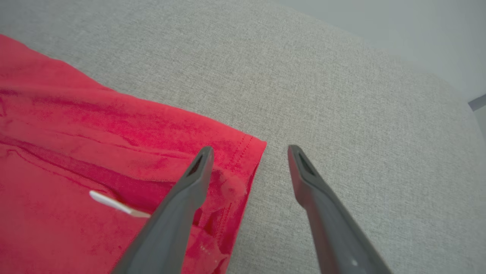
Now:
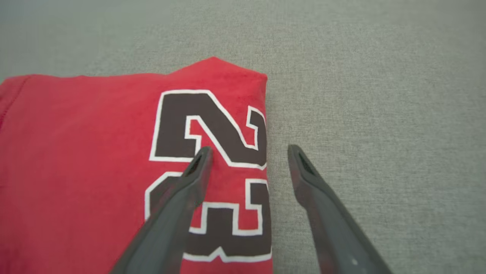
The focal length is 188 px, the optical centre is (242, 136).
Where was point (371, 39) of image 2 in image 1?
[357, 106]
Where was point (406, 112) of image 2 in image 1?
[355, 188]
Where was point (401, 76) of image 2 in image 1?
[365, 153]
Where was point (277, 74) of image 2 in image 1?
[262, 110]
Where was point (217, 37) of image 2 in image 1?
[220, 44]
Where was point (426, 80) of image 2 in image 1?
[383, 164]
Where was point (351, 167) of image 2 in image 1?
[290, 225]
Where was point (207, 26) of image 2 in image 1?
[214, 27]
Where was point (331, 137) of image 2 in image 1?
[284, 192]
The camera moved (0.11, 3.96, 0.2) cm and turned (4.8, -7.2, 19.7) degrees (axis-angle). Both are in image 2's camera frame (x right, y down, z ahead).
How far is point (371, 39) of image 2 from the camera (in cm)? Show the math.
Match in image 1: (357, 106)
Lens distortion: small
Corrected for the turn = (357, 106) rotated by (-4.8, 7.2, -19.7) degrees = (373, 76)
Parallax in y = 76 - 39 = 37 px
Pixels from centre = 76 - 136 = -60 px
Depth = (focal length * move down - pixels from centre * move ahead) / parallax = (188 * 3.96 - (-60) * 0.2) / 37 = (744.48 - (-12)) / 37 = 756.48 / 37 = 20.4 cm
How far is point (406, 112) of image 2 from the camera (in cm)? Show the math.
Match in image 1: (355, 188)
Lens distortion: small
Corrected for the turn = (355, 188) rotated by (-4.8, 7.2, -19.7) degrees = (408, 160)
Parallax in y = 160 - 112 = 48 px
Pixels from centre = 160 - 136 = 24 px
Depth = (focal length * move down - pixels from centre * move ahead) / parallax = (188 * 3.96 - 24 * 0.2) / 48 = (744.48 - 4.8) / 48 = 739.68 / 48 = 15.4 cm
